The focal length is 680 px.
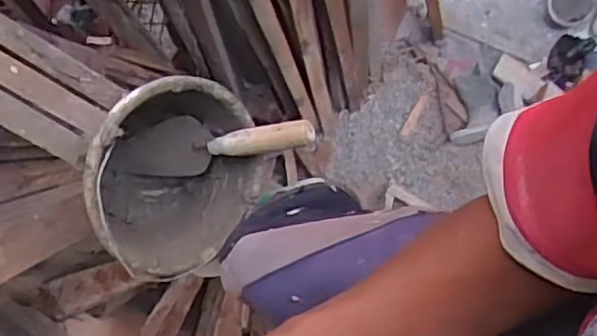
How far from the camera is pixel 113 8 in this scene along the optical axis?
6.460 feet

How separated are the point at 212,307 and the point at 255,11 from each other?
0.960 m

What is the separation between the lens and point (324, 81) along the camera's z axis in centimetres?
283.9

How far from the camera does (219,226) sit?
92.3 centimetres

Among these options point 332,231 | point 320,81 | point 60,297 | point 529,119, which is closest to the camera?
point 529,119

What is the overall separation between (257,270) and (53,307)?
111.2cm

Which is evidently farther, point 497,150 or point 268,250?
point 268,250

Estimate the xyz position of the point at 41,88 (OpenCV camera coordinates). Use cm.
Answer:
(-36.8, -11.3, 95.7)

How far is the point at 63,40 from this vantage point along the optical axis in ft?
5.995

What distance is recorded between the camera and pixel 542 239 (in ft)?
1.388

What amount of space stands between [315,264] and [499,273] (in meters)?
0.180

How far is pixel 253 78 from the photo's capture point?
9.718 feet

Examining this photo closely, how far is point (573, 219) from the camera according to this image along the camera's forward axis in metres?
0.395

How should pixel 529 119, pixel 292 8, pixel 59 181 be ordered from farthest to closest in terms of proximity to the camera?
pixel 292 8
pixel 59 181
pixel 529 119

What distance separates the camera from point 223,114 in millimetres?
919

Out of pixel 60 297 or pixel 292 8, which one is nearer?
pixel 60 297

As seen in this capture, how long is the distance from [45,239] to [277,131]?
0.418 metres

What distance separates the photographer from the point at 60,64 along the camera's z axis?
96.1cm

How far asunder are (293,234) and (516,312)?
21.7cm

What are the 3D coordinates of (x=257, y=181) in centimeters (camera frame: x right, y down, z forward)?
(-5.5, 1.8, 91.6)

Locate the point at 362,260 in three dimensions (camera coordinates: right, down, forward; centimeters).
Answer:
(5.5, 7.9, 58.1)

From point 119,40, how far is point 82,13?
365 mm
